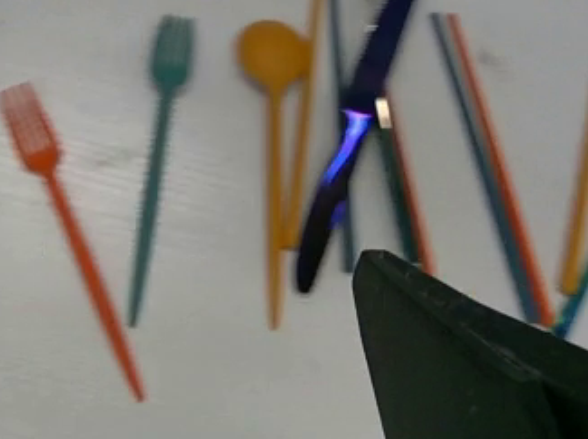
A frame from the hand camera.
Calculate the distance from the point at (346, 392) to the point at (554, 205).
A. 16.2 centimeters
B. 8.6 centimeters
A
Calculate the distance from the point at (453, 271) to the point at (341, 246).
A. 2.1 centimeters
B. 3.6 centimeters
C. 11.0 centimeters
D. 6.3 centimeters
D
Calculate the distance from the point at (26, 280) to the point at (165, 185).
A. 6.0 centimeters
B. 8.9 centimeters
B
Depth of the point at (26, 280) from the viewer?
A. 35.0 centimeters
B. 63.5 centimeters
A
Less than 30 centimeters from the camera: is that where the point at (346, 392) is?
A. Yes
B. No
B
